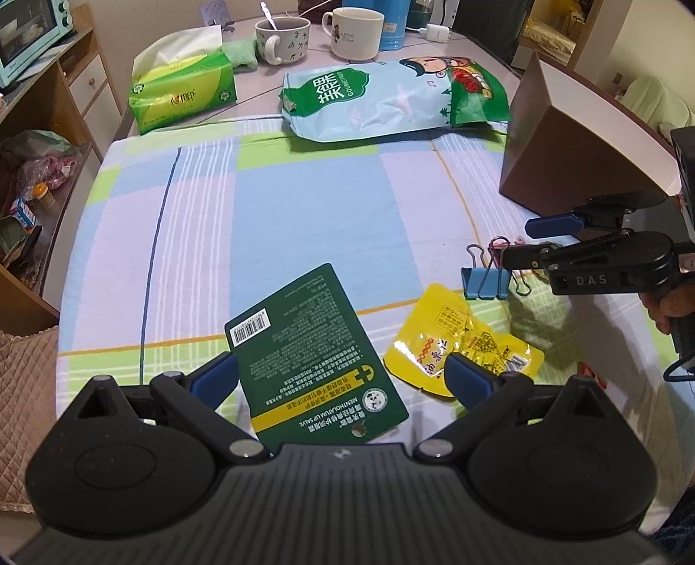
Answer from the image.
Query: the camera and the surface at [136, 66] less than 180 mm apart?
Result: No
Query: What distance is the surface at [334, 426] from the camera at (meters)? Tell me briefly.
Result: Looking through the camera, the surface at [334, 426] is about 0.175 m away.
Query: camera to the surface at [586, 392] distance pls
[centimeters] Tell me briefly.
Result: The camera is separated from the surface at [586, 392] by 7.3 cm.
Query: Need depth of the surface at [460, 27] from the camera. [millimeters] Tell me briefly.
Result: The camera sees the surface at [460, 27] at a depth of 739 mm.
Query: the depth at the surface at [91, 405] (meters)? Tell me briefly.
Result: The surface at [91, 405] sits 0.067 m from the camera.
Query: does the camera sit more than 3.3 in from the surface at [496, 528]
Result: No
